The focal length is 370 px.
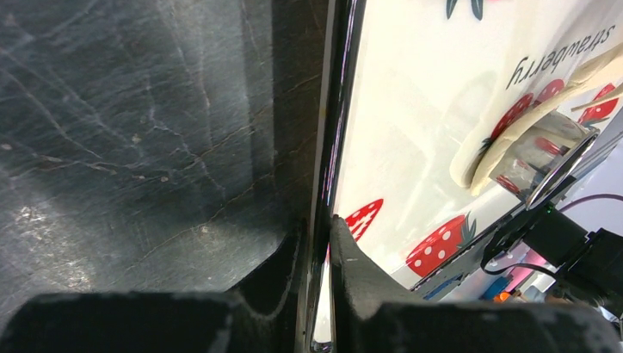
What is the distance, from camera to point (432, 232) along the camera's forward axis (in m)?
0.261

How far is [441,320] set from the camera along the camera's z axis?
0.032 meters

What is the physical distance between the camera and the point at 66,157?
77mm

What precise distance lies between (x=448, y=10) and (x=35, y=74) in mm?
108

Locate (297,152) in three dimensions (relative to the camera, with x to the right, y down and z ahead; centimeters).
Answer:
(-0.4, -0.8, 12.0)

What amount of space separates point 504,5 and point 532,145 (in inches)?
4.14

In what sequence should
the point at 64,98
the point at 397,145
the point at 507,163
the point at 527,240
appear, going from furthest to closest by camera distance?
the point at 527,240, the point at 507,163, the point at 397,145, the point at 64,98

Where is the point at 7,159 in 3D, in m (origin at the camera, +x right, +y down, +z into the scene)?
(-0.056, -0.003, 0.070)

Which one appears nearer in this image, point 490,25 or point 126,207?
point 126,207

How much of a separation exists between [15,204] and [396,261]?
8.50 inches

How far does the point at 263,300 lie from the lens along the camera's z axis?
0.238ft

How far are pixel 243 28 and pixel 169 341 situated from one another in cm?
6.8

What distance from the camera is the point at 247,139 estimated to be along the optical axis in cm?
10.4

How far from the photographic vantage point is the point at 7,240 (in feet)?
0.264

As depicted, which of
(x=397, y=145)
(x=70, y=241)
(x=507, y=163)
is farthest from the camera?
(x=507, y=163)

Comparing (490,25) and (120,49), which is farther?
(490,25)

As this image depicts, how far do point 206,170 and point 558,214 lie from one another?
51.7 cm

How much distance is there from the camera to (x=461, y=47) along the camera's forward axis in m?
0.132

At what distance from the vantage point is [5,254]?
0.270ft

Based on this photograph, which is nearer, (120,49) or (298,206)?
(120,49)

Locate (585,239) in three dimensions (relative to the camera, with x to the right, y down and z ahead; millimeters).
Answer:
(344, 79, 453)

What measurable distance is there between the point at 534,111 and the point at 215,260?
0.623ft

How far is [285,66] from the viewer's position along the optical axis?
9.5cm
